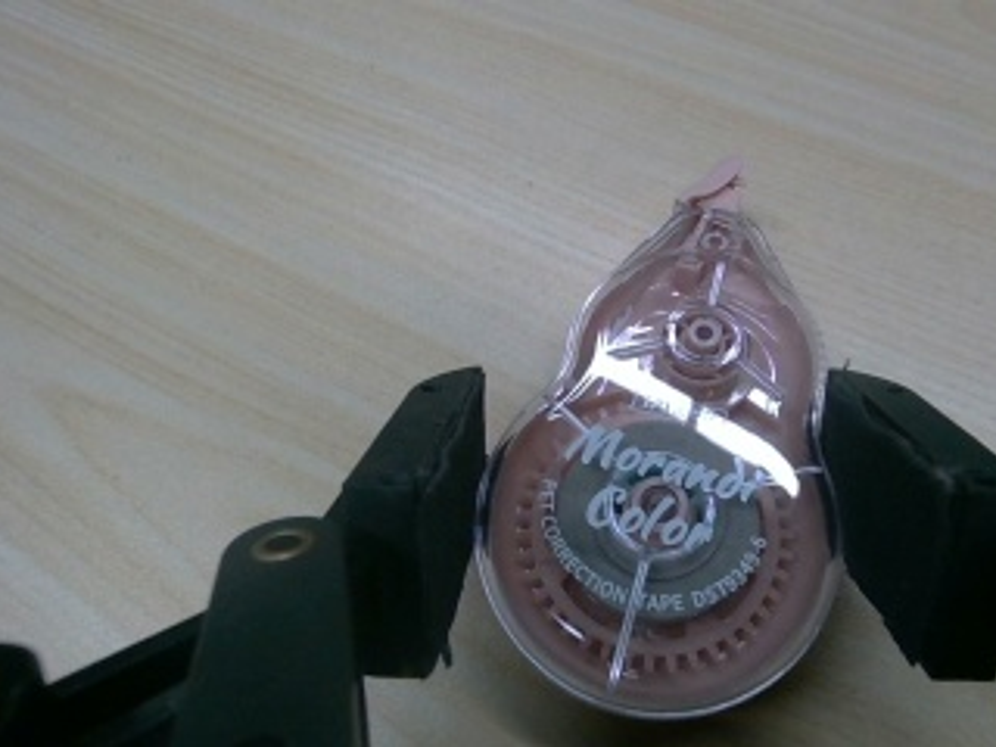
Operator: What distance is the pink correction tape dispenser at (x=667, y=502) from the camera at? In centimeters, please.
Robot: 7.9
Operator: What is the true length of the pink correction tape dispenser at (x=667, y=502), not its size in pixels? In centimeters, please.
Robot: 6.0
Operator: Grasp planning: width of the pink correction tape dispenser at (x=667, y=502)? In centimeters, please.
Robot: 4.2
